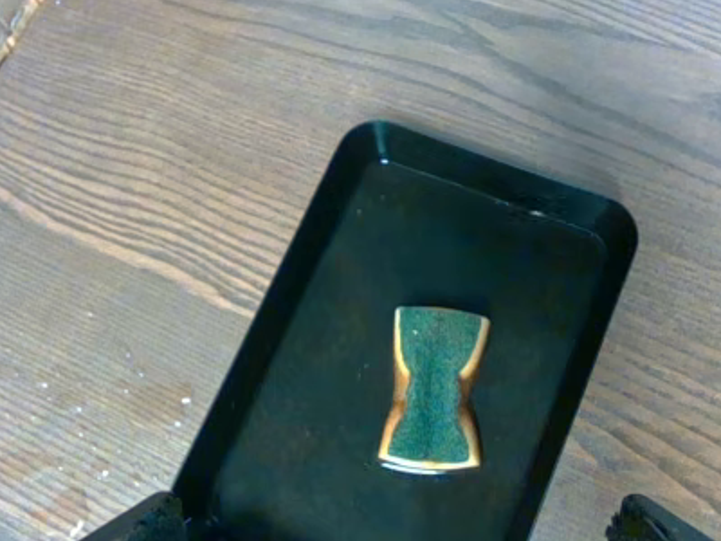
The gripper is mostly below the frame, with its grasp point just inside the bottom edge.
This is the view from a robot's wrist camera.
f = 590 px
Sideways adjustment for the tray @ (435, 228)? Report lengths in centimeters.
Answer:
right: 2.4 cm
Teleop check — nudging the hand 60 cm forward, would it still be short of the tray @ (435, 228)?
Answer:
no
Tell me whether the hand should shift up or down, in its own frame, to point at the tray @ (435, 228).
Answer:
down
